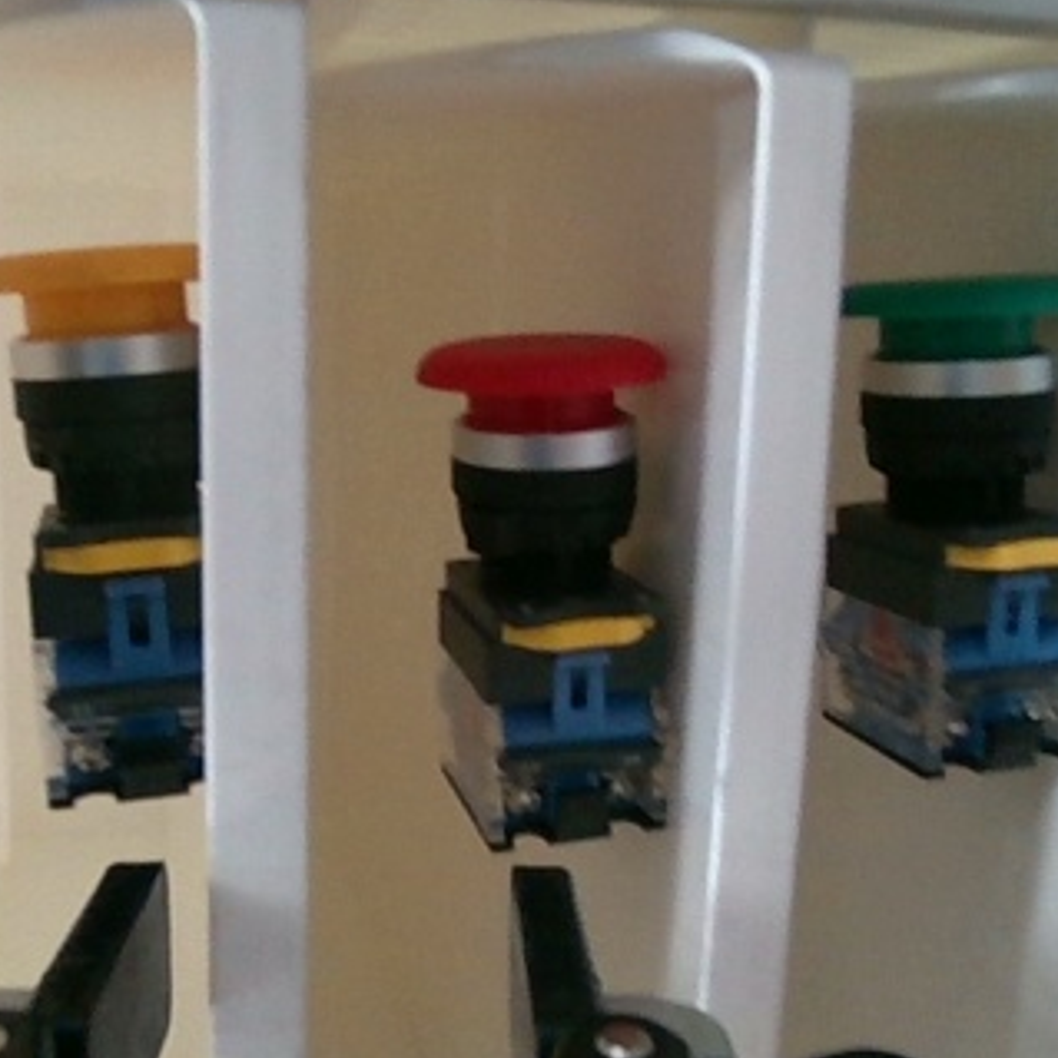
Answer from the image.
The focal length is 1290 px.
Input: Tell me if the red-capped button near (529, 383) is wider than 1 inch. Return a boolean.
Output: False
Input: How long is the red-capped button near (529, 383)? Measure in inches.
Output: Looks like 1.4 inches.
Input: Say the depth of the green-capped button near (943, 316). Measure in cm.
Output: Somewhere near 19.4 centimetres.
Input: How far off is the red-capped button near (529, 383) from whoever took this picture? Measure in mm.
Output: Maybe 190 millimetres.
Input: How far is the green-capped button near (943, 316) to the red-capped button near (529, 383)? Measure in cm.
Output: It's about 6.4 centimetres.
